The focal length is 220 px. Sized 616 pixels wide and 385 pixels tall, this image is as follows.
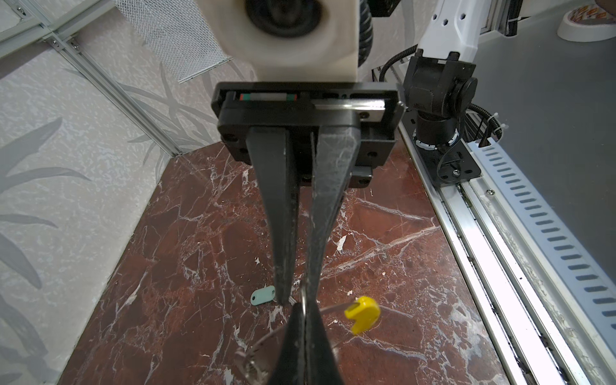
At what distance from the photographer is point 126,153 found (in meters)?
0.652

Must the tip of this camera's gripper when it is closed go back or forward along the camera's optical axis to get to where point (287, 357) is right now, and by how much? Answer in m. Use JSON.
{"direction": "back", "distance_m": 0.029}

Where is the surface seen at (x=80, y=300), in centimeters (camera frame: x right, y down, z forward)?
(-50.5, 22.7, 48.0)

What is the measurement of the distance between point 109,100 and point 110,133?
0.318ft

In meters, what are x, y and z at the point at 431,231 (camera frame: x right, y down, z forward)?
(0.187, 0.055, 0.324)

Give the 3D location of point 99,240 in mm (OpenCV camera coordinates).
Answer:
(-519, 114, 539)

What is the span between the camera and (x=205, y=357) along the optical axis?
33.4 cm

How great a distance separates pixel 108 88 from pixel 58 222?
1.206 ft

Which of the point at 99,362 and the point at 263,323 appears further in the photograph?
the point at 99,362

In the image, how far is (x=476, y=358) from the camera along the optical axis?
0.770 feet

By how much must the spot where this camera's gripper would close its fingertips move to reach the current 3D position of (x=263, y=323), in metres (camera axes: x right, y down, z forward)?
(-0.066, 0.139, 0.238)

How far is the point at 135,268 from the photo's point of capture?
1.635 feet

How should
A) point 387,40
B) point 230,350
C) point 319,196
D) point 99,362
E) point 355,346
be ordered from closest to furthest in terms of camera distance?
1. point 319,196
2. point 355,346
3. point 230,350
4. point 99,362
5. point 387,40

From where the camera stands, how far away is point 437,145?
1.246 feet

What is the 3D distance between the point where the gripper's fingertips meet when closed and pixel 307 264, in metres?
0.020

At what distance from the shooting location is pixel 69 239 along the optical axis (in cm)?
49.0

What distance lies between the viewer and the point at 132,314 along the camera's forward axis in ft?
1.403

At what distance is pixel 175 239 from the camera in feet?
1.667

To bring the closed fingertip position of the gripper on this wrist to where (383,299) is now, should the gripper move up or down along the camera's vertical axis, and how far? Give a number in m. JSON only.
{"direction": "down", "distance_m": 0.088}

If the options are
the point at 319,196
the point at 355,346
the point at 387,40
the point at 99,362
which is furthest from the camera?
the point at 387,40

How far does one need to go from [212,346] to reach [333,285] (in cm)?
21.1

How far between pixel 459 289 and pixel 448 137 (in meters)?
0.229

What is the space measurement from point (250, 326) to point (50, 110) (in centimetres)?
66.1

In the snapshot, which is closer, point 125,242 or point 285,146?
point 285,146

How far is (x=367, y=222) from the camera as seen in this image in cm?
36.7

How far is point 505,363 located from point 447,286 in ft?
0.262

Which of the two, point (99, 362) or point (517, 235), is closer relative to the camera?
point (517, 235)
